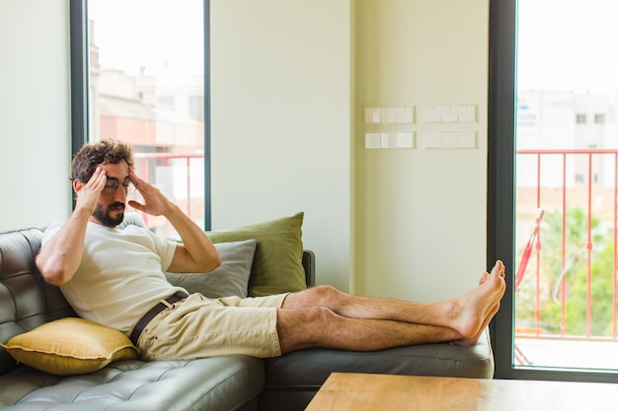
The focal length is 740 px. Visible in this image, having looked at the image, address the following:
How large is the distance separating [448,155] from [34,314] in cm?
202

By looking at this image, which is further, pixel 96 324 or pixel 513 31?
pixel 513 31

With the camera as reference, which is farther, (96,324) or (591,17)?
(591,17)

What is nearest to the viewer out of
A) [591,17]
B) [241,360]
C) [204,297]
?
[241,360]

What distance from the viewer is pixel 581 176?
365 cm

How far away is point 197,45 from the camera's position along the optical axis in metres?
3.91

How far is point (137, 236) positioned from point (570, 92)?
2146 mm

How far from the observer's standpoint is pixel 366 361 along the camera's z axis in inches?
99.5

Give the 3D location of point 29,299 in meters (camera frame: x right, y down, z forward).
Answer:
(-0.94, 0.32, 2.49)

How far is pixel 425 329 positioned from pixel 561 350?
1424mm

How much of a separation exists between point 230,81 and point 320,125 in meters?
0.52

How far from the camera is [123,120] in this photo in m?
4.01

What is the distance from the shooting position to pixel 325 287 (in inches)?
111

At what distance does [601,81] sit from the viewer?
3521 mm

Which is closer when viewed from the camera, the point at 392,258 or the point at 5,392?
the point at 5,392

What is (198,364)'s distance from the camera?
7.91 feet

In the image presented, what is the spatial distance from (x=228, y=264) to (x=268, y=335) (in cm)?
62

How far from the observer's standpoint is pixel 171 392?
2092 mm

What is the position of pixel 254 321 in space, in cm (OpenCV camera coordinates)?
(-19, 41, 258)

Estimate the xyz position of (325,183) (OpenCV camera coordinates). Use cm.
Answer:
(8, -11, 360)

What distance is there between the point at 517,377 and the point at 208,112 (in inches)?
80.2

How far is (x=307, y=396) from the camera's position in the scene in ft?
8.44

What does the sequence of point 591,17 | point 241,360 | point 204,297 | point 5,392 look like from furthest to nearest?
point 591,17 → point 204,297 → point 241,360 → point 5,392
